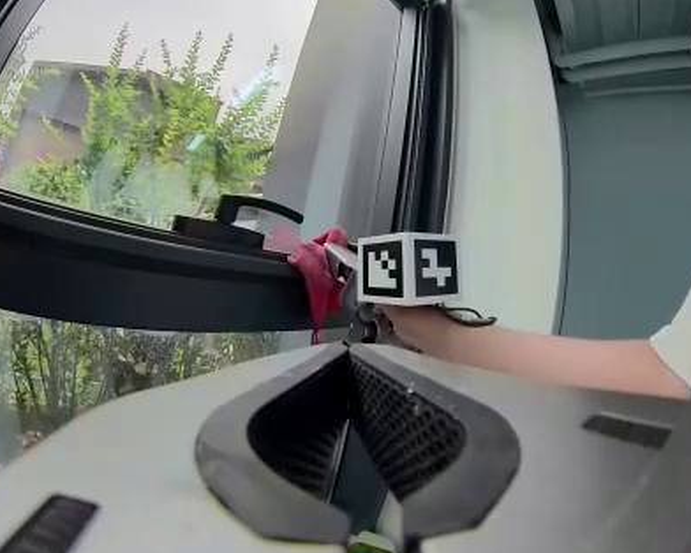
Find the distance between the spot at (x=166, y=294) and the spot at (x=295, y=215). In centimetres, please. A rough figure will do. Spell it out.
Twenty centimetres.
Report the depth value at the spot at (x=295, y=215). In centimetres, please. A rough figure will do. Spell it out.
Thirty-eight centimetres.
Find the real distance, not the image one, between the spot at (x=423, y=23) and the spot at (x=108, y=286). In centimetres, please. A rough figure will do. Spell it out.
Eighty-three centimetres.
distance from camera to the spot at (x=166, y=294)? In centimetres, please. A rough figure will do. Spell it out.
Twenty-four centimetres.
Verify: the spot at (x=175, y=296) has smaller depth from the camera than the spot at (x=534, y=147). Write 1 for yes and 0 for no.
1
Checking: how far is the spot at (x=175, y=296) from the spot at (x=534, y=147)? In centimetres, please. A rough figure will do. Spell it out.
Sixty centimetres.
Please report the distance between the lens and the spot at (x=423, y=23). In centimetres, please. A rough figure will do. Spell it out.
Forty-seven centimetres.
camera to the spot at (x=579, y=148) distance pls
In centimetres, please. A rough figure will do. Spell it out.
One hundred twenty-eight centimetres.
